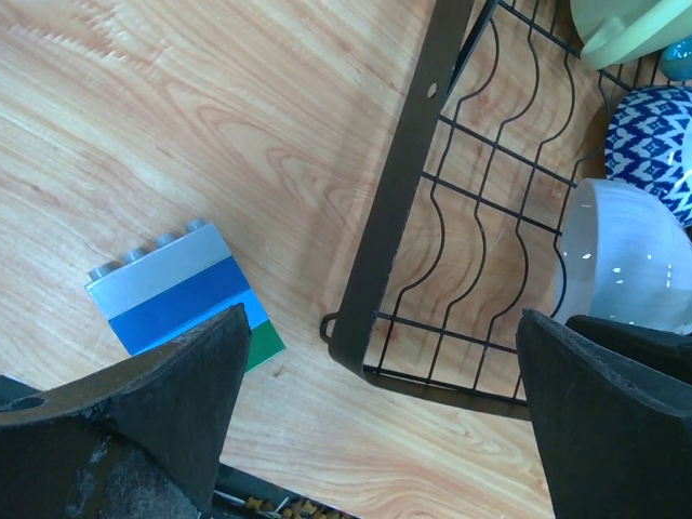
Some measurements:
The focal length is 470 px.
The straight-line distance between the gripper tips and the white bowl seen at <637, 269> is 14.5 centimeters.
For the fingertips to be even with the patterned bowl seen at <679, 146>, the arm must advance 17.9 centimeters.
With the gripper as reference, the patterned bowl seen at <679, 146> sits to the right.
